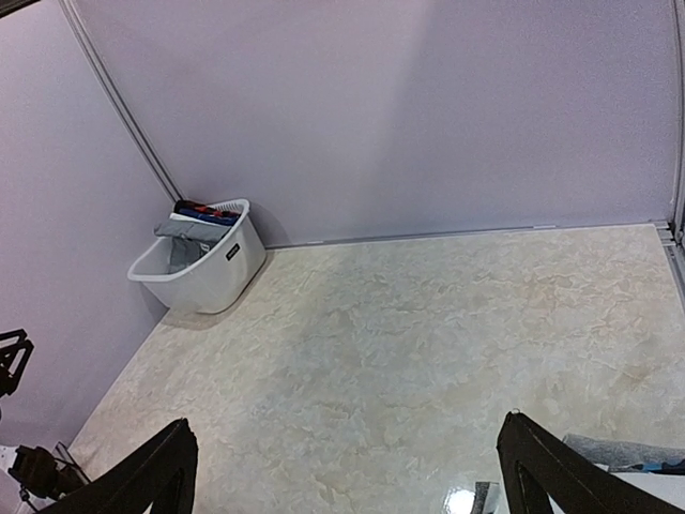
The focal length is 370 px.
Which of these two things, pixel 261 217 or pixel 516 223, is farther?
pixel 261 217

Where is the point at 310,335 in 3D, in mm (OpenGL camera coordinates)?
(-58, -140, -626)

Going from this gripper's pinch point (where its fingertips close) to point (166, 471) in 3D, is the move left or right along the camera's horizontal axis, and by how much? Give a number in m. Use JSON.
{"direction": "left", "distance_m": 0.046}

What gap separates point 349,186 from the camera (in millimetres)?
735

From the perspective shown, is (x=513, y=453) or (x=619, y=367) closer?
(x=513, y=453)

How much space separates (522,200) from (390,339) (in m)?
0.339

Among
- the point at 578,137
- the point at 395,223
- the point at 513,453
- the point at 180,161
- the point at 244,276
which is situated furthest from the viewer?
the point at 180,161

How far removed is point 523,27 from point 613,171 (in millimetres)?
276

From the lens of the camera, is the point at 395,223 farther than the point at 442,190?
Yes

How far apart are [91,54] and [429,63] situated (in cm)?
87.3

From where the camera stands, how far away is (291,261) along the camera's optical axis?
0.844 m

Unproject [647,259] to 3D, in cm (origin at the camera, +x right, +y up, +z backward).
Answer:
(47.2, -0.6, -43.5)

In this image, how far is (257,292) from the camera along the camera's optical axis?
31.58 inches

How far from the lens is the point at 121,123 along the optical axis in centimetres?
83.2

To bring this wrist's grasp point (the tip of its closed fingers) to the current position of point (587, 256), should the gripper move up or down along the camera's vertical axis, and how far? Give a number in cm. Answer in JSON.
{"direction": "up", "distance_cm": 5.1}

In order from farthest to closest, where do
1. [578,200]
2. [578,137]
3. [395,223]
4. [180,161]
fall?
[180,161] > [395,223] > [578,200] > [578,137]

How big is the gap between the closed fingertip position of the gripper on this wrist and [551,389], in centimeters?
39.4

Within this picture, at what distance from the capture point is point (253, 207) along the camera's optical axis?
0.895 metres

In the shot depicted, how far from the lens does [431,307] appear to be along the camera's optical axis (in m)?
0.566

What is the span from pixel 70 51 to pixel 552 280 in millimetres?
1199

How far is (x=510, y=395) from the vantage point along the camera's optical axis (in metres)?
0.396

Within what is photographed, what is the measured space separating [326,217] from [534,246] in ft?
1.466

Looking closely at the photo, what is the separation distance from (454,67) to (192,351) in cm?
73.9

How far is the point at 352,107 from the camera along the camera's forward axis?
2.012ft

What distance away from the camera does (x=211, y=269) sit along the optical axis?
732mm

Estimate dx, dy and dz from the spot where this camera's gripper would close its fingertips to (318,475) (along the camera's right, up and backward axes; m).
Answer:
(-0.035, -0.231, -0.319)

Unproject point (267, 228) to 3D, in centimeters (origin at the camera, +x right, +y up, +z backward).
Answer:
(-19.9, 6.9, -92.6)
